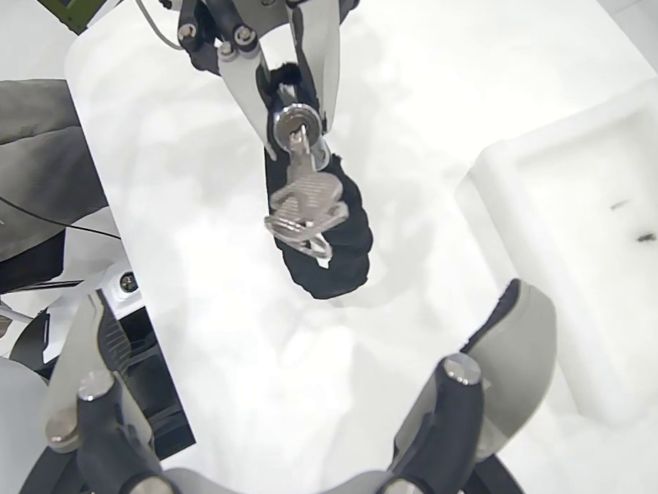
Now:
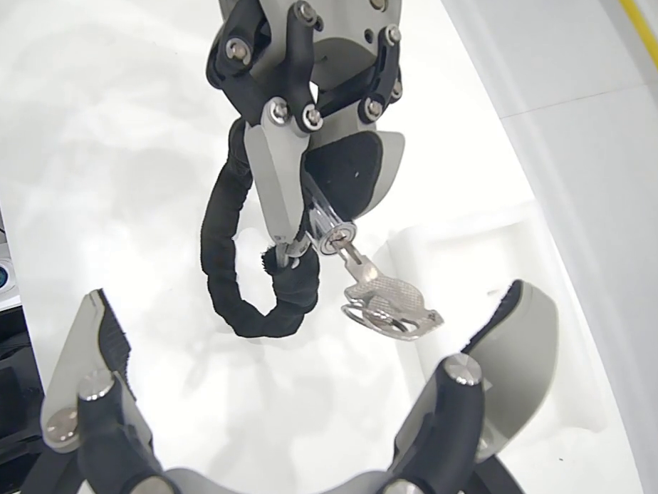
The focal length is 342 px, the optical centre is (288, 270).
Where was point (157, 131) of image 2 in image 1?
[220, 121]
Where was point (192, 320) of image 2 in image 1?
[277, 287]
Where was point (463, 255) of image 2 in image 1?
[569, 168]
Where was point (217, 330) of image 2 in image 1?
[301, 294]
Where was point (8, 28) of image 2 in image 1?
[92, 69]
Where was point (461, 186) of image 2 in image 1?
[554, 87]
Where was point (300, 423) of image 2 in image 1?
[395, 377]
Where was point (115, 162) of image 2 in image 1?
[190, 159]
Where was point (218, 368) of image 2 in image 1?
[307, 330]
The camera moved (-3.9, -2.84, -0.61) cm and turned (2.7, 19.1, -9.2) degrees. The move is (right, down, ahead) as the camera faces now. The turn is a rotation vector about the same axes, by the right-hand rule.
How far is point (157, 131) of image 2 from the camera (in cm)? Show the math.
Same point in image 1: (220, 121)
Lens distortion: small
With the camera's turn undone = (220, 121) rotated by (-2.7, -19.1, 9.2) degrees = (119, 104)
Parallax in x = 119 - 157 = -38 px
Pixels from centre = 119 - 288 = -169 px
Depth = (focal length * move right - pixels from centre * move ahead) / parallax = (342 * (-3.9) - (-169) * (-0.61)) / (-38) = (-1333.8 - 103.09) / (-38) = -1436.89 / (-38) = 37.8 cm
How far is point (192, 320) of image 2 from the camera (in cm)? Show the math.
Same point in image 1: (277, 287)
Lens distortion: small
With the camera's turn undone = (277, 287) rotated by (-2.7, -19.1, 9.2) degrees = (153, 293)
Parallax in x = 153 - 192 = -39 px
Pixels from centre = 153 - 288 = -135 px
Depth = (focal length * move right - pixels from centre * move ahead) / parallax = (342 * (-3.9) - (-135) * (-0.61)) / (-39) = (-1333.8 - 82.35) / (-39) = -1416.15 / (-39) = 36.3 cm
